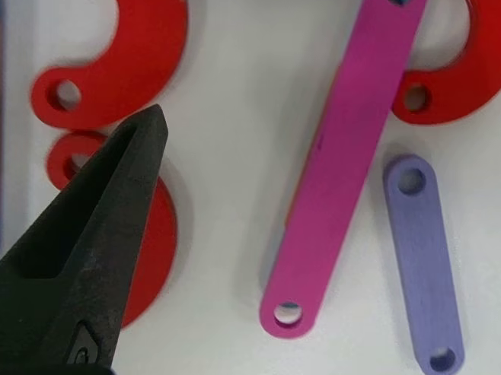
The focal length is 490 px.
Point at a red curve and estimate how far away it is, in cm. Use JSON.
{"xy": [488, 23], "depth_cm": 16.4}
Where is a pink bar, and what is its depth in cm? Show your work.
Pixel: (348, 146)
Endpoints: (315, 139), (372, 159)
Size in pixels = sqrt((372 - 315)^2 + (159 - 139)^2) = 60 px
Physical size ≈ 2.0 cm
Depth = focal length * physical size / size in pixels = 490 * 2.0 / 60 = 16.3 cm
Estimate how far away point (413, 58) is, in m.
0.169
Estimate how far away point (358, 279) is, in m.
0.180
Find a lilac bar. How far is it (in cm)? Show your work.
Pixel: (425, 267)
Endpoints: (398, 271), (450, 261)
Size in pixels = sqrt((450 - 398)^2 + (271 - 261)^2) = 53 px
Physical size ≈ 1.9 cm
Depth = focal length * physical size / size in pixels = 490 * 1.9 / 53 = 17.6 cm
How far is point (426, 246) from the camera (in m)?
0.174
